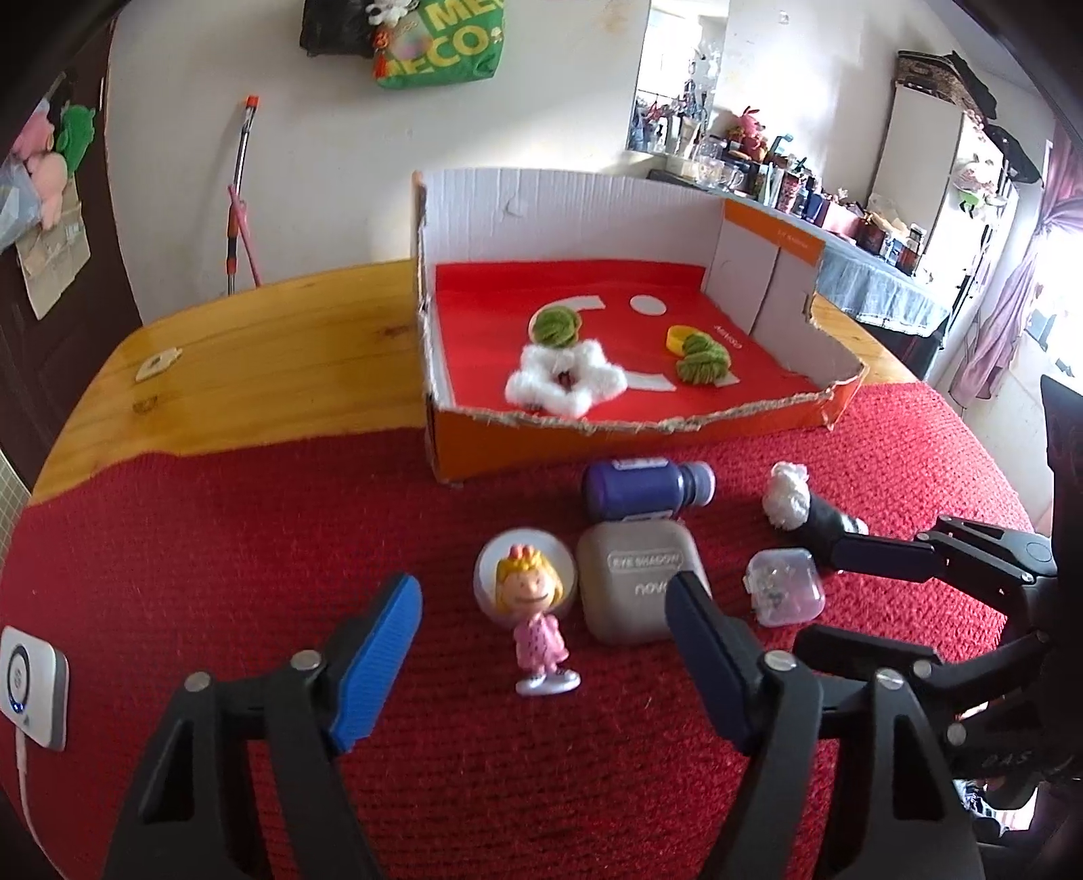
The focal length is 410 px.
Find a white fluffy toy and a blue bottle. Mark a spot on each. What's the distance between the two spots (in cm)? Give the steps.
White fluffy toy: at (535, 386), depth ~ 21.2 cm
Blue bottle: at (626, 487), depth ~ 16.5 cm
Gap in the image plane ~ 6.2 cm
Depth gap = 21.2 - 16.5 = 4.7 cm
Distance = sqrt(gap in the image plane**2 + depth gap**2) = sqrt(6.2**2 + 4.7**2) = 7.8 cm
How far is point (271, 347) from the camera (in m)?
0.27
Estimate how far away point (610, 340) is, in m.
0.29
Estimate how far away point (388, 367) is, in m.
0.25
